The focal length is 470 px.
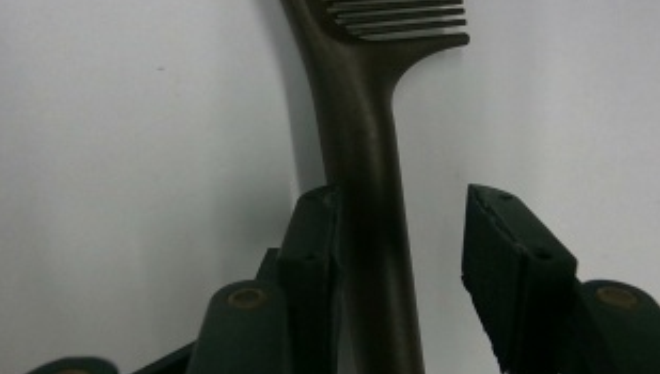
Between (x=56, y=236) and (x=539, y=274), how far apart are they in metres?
0.096

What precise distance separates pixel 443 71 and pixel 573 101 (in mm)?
50

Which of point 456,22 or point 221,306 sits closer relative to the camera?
point 221,306

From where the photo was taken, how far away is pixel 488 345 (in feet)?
0.489

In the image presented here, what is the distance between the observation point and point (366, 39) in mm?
108

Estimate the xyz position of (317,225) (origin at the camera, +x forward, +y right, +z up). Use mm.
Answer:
(78, -2, -6)

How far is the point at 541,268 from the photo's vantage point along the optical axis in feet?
0.224

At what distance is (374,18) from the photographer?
109mm

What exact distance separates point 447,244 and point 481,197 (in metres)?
0.047

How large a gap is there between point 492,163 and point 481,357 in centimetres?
6.5

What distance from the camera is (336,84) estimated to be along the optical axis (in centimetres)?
10.5

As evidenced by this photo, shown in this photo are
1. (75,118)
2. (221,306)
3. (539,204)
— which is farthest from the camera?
(539,204)

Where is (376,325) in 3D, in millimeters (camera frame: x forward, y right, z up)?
(115, 12, -35)

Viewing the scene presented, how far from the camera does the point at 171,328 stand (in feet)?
0.374

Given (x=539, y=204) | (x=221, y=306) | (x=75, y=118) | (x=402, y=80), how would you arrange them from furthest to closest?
(x=539, y=204)
(x=402, y=80)
(x=75, y=118)
(x=221, y=306)

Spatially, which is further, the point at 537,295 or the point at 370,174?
the point at 370,174

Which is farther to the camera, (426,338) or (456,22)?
(426,338)

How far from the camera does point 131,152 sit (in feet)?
0.342

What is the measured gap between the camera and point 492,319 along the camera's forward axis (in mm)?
82

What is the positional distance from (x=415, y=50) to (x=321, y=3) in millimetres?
25

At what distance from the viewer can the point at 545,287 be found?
0.069m

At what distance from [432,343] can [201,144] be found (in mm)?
90

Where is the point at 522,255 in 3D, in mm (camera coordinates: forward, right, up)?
(71, 30, -11)
